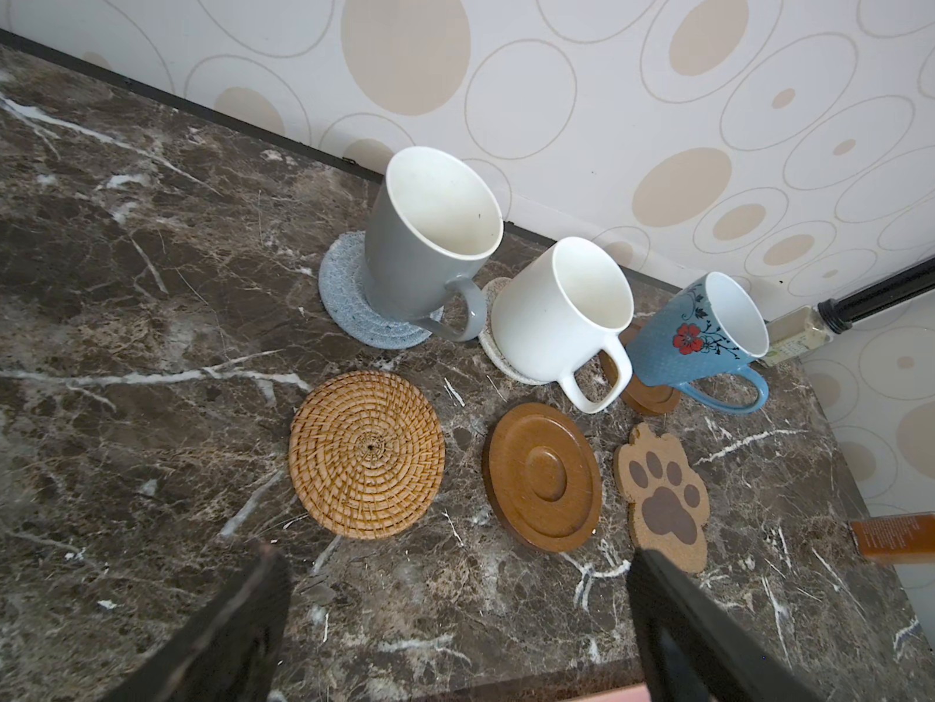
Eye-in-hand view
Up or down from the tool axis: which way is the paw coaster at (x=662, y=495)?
down
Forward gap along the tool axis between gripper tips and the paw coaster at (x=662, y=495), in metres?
0.208
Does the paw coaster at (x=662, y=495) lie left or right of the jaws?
right
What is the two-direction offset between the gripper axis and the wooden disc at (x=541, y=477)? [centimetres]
right by 6.9, then down by 13.9
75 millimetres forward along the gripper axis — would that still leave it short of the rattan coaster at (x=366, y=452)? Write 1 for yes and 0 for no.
1
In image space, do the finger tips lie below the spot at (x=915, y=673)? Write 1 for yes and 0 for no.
0
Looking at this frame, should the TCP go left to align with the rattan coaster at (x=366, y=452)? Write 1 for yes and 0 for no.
1
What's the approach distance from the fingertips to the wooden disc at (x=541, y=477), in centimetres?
17.9
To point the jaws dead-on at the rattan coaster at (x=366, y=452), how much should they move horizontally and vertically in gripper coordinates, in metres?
left by 0.060, then down by 0.087
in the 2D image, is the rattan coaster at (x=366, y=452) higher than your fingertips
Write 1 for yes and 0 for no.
1
